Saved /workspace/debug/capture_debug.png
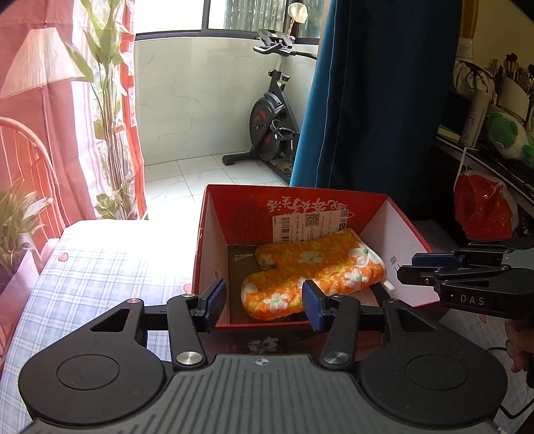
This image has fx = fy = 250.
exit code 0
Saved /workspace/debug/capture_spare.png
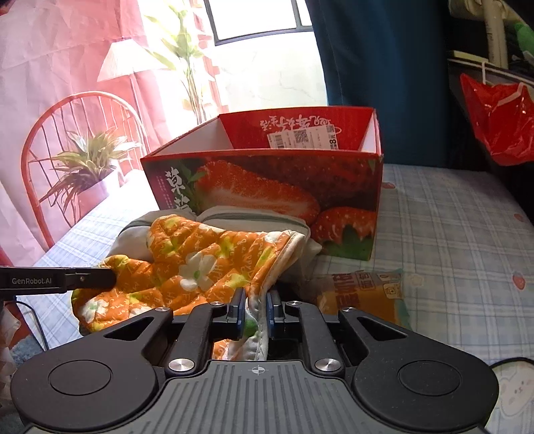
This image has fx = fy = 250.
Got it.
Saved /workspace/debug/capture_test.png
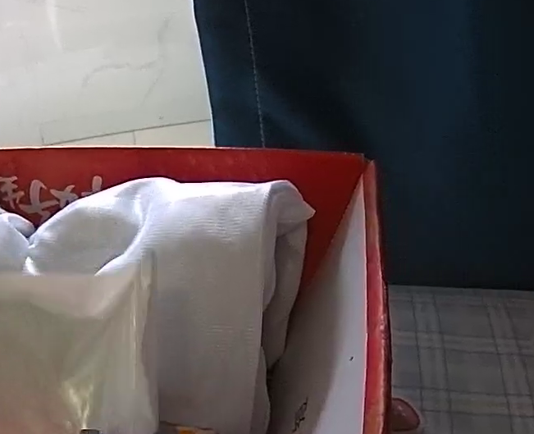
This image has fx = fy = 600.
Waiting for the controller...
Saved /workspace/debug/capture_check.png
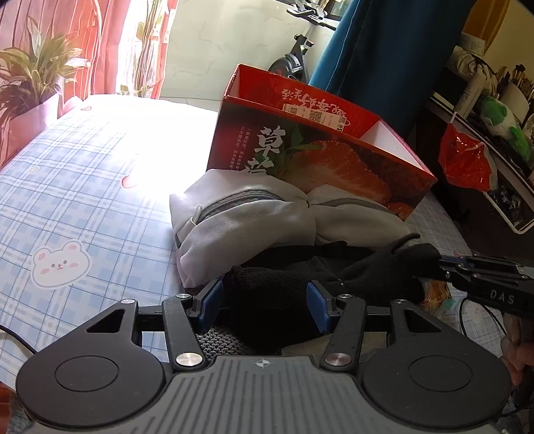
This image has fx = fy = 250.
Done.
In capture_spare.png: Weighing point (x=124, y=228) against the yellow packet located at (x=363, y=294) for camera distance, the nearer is the yellow packet located at (x=363, y=294).
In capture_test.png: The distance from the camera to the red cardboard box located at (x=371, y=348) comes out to 17.4 cm.
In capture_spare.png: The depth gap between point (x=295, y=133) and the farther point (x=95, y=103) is 7.6 cm.
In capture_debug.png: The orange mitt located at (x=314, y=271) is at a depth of 35.4 cm.
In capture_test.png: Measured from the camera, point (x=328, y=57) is 37.2 cm away.
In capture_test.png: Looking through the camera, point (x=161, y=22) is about 189.5 cm away.
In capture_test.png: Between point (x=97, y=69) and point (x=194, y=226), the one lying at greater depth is point (x=97, y=69).
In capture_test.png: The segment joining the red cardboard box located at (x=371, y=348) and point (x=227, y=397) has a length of 6.9 cm.
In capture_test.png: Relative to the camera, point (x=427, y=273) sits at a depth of 42.9 cm.
